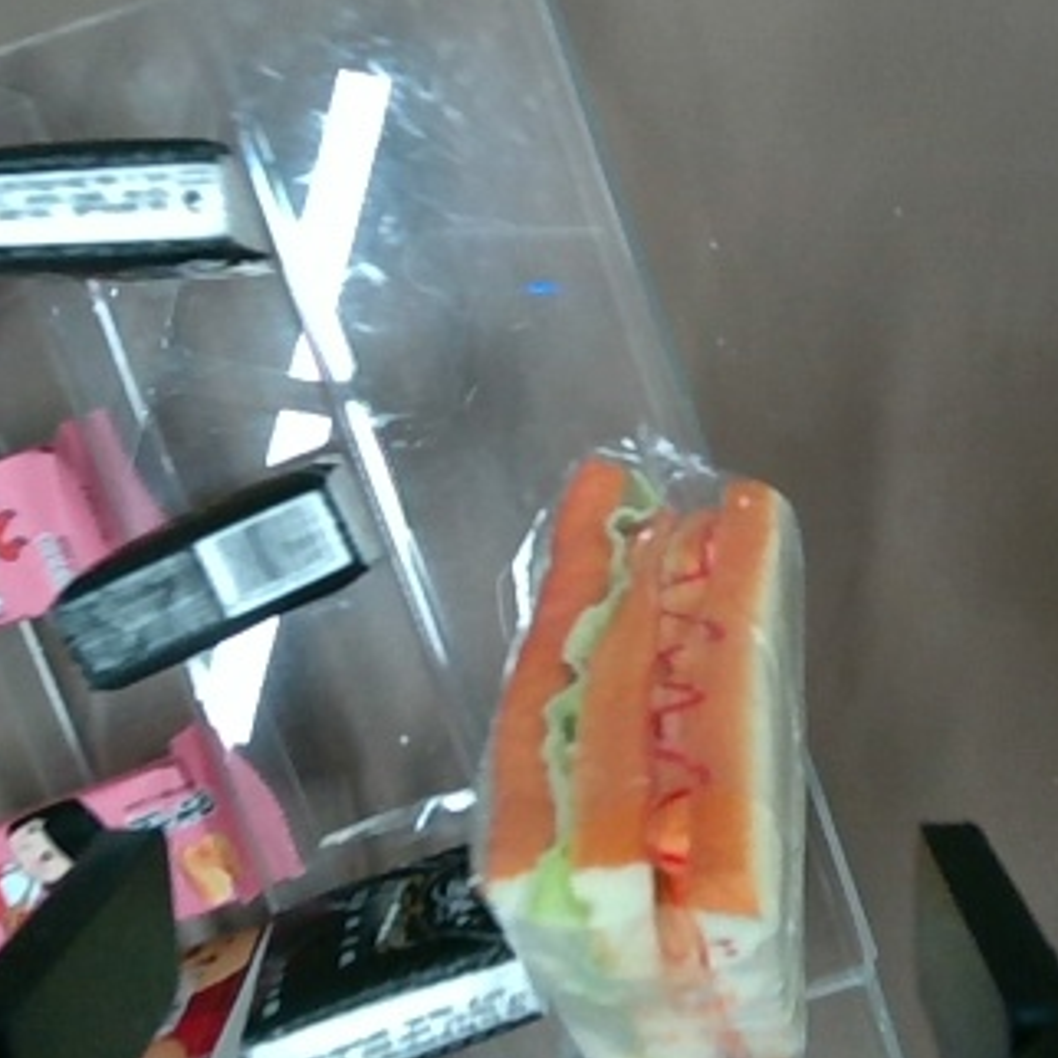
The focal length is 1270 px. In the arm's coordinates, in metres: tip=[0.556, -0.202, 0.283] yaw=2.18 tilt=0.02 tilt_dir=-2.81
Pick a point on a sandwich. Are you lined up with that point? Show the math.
Sandwich: at (645, 747)
Going straight down, the gripper lands at: (583, 643)
Error right in the picture ~ 0.011 m
Error up in the picture ~ -0.010 m
Picture right, in the arm's axes = (cos(yaw), sin(yaw)) = (cos(2.18), sin(2.18)) = (-0.572, 0.820)
Picture up, in the arm's axes = (-sin(yaw), cos(yaw)) = (-0.820, -0.572)
Move = error right * picture right + error up * picture up = 0.011 * (-0.572, 0.820) + (-0.010) * (-0.820, -0.572) = (0.002, 0.015) m
New position = tip + move = (0.556, -0.202) + (0.002, 0.015) = (0.558, -0.187) m
Length of the move = sqrt(0.002**2 + 0.015**2) = 0.015 m
Lined up (within 0.02 m)? 0.015 < 0.02, so yes
